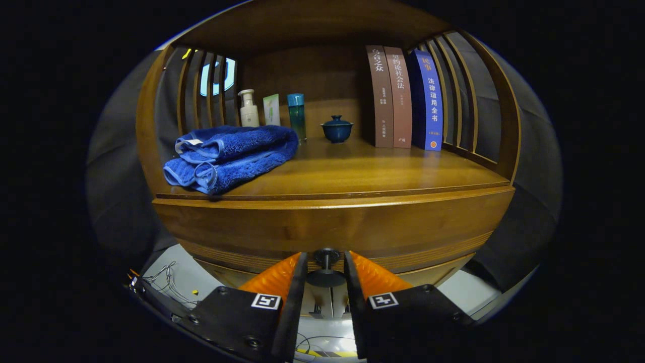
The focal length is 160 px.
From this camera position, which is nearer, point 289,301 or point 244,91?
point 289,301

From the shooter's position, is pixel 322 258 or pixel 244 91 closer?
pixel 322 258

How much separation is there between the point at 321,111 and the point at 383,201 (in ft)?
1.295

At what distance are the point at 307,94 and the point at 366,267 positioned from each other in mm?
477

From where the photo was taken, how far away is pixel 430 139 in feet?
0.873

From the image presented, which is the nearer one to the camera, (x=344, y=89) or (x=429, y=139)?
(x=429, y=139)

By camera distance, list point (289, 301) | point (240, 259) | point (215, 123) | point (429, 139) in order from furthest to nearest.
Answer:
point (215, 123)
point (429, 139)
point (240, 259)
point (289, 301)

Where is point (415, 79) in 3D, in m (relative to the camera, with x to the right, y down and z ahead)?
(0.181, -0.251, 0.223)

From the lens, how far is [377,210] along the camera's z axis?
121mm

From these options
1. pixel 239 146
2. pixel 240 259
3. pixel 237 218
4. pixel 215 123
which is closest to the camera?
pixel 237 218

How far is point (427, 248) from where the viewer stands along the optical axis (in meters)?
0.137

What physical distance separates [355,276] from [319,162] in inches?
6.89

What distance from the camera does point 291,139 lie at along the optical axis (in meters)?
0.258

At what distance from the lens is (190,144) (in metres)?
0.174

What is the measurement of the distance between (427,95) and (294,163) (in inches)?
11.38

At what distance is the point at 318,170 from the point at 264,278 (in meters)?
0.147

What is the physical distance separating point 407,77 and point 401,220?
12.05 inches

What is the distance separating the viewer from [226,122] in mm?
341

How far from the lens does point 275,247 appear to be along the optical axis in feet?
0.447

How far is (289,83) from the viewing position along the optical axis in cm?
37.6

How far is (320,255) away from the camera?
133mm

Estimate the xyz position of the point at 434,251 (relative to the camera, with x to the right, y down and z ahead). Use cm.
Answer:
(11.8, 7.9, 13.8)

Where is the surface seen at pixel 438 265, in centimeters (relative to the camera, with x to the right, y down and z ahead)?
(14.2, 11.3, 15.0)
